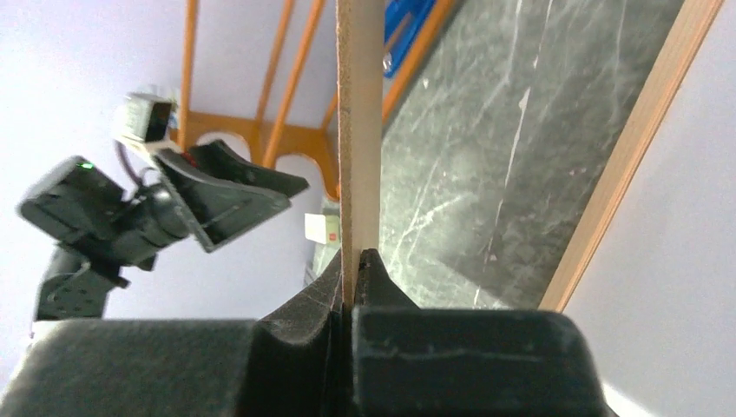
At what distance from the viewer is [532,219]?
36.1 cm

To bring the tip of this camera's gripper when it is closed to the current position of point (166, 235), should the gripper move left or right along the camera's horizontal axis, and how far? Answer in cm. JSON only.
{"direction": "left", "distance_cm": 20.7}

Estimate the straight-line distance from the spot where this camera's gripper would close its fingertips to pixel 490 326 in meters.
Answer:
0.118

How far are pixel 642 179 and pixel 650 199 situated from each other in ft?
0.052

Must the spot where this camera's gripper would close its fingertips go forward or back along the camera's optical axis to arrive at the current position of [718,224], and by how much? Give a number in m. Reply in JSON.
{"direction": "forward", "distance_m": 0.089}

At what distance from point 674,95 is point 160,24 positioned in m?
0.729

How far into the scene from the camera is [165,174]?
325 millimetres

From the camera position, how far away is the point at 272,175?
1.410 feet

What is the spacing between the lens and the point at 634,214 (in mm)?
282

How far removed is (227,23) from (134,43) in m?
0.157

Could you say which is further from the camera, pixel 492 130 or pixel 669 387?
pixel 492 130

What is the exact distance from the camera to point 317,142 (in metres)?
0.777

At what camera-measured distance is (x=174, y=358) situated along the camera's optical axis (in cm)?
3.1

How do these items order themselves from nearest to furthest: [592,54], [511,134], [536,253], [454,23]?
[592,54]
[536,253]
[511,134]
[454,23]

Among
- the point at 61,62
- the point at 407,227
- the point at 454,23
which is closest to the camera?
the point at 454,23

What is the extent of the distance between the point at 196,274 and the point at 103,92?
1.260 feet

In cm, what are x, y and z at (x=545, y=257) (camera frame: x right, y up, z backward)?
(15.8, -4.7, -34.8)

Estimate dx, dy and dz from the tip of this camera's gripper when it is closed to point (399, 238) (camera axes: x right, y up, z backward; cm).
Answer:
(4.3, -2.9, -41.5)

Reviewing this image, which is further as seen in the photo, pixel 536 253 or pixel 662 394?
pixel 536 253

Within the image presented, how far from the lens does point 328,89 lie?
2.551ft

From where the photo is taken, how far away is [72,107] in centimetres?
61.4

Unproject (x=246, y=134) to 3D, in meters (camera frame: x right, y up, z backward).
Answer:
(-0.243, 0.137, -0.712)

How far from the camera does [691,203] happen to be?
25.1 cm

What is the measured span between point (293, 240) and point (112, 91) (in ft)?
1.469

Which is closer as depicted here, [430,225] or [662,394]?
[662,394]

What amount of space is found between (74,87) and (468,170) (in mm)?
641

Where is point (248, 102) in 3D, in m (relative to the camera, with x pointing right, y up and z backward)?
(-0.242, 0.201, -0.721)
